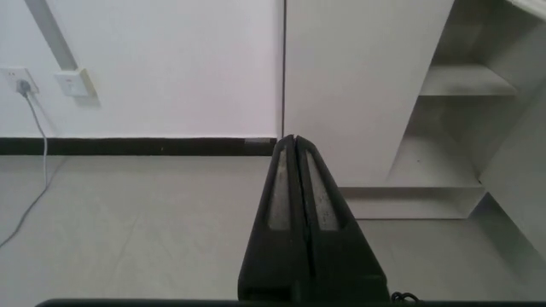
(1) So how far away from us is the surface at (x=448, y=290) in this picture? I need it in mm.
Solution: roughly 584 millimetres
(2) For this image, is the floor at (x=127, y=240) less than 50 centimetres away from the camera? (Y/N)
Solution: N
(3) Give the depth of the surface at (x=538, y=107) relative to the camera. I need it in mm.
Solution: roughly 472 millimetres
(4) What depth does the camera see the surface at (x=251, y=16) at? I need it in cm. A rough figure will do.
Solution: roughly 62 centimetres
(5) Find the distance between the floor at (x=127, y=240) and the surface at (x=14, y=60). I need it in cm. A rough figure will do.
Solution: roughly 53 centimetres
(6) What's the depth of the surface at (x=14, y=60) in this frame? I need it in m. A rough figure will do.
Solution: roughly 0.68 metres
